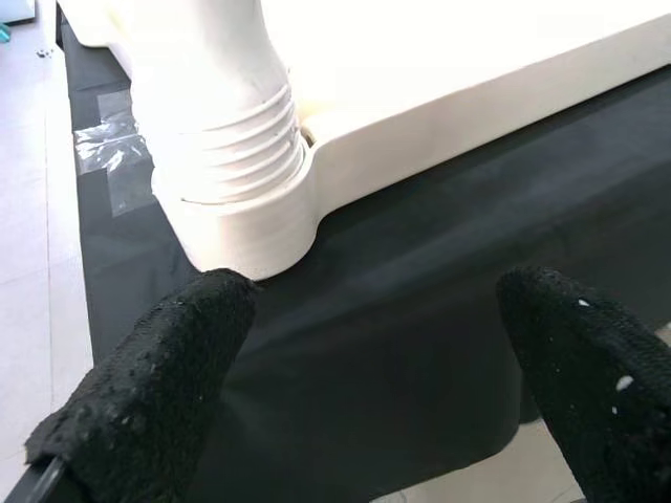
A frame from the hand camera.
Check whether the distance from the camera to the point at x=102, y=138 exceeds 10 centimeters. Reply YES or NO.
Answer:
YES
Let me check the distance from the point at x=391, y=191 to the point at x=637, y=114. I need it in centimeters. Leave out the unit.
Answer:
16.2
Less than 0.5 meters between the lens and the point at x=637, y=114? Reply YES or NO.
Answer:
YES
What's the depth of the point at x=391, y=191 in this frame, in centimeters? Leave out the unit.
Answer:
21.3
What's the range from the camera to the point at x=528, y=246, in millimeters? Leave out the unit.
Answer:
193
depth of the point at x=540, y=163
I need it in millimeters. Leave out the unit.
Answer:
223
